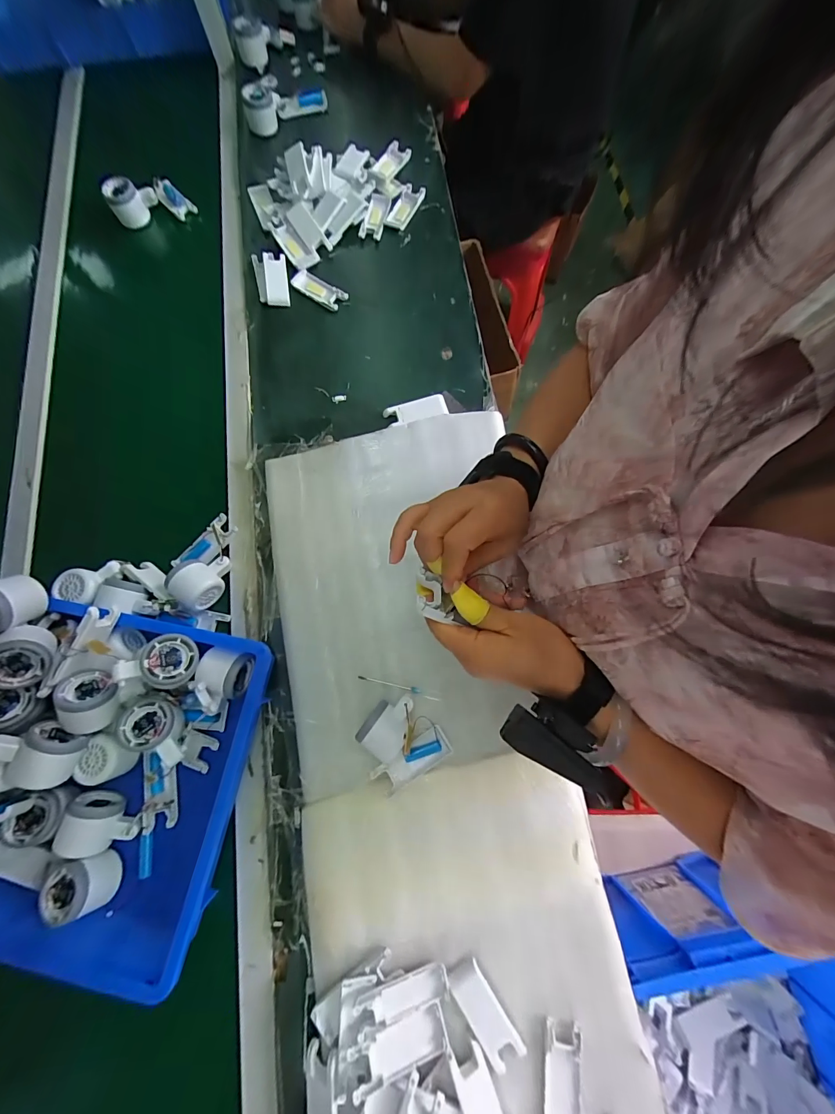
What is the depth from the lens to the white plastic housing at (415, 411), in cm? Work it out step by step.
Edges: (384, 417), (445, 401)
True span parallel to the image plane ≈ 10.4 cm
Span in pixels = √((445 - 384)² + (417 - 401)²) = 63 px
Focal length ≈ 380 px
Depth = focal length · true span / span in pixels = 380 · 10.4 / 63 = 62.7 cm
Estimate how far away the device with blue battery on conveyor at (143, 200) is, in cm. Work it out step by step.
Edges: (105, 202), (197, 207)
True span parallel to the image plane ≈ 17.6 cm
Span in pixels = √((197 - 105)² + (207 - 202)²) = 92 px
Depth = focal length · true span / span in pixels = 380 · 17.6 / 92 = 72.7 cm
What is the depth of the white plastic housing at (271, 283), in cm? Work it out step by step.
Edges: (266, 251), (276, 307)
True span parallel to the image plane ≈ 10.3 cm
Span in pixels = √((276 - 266)² + (307 - 251)²) = 57 px
Depth = focal length · true span / span in pixels = 380 · 10.3 / 57 = 68.7 cm
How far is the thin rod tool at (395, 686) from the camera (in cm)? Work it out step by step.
Edges: (358, 675), (440, 698)
True span parallel to the image plane ≈ 11.7 cm
Span in pixels = √((440 - 358)² + (698 - 675)²) = 85 px
Depth = focal length · true span / span in pixels = 380 · 11.7 / 85 = 52.3 cm
